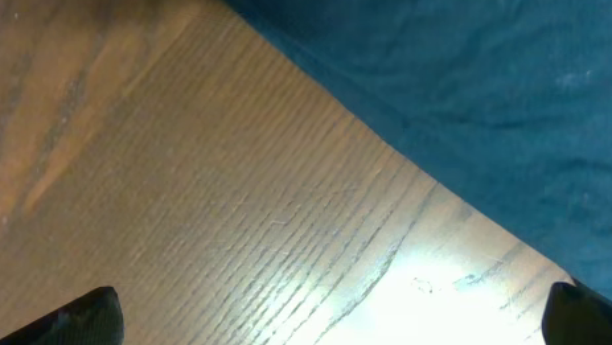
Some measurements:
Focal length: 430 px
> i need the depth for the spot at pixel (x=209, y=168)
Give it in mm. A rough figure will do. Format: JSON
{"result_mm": 222}
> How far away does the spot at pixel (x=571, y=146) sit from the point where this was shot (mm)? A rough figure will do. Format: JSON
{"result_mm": 215}
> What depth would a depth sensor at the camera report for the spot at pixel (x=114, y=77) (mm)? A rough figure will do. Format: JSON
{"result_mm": 211}
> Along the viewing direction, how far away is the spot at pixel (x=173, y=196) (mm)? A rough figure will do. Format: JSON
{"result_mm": 223}
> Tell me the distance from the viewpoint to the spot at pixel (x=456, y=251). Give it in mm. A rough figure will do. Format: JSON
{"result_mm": 239}
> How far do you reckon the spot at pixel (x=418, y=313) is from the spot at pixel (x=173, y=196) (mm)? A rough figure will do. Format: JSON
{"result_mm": 150}
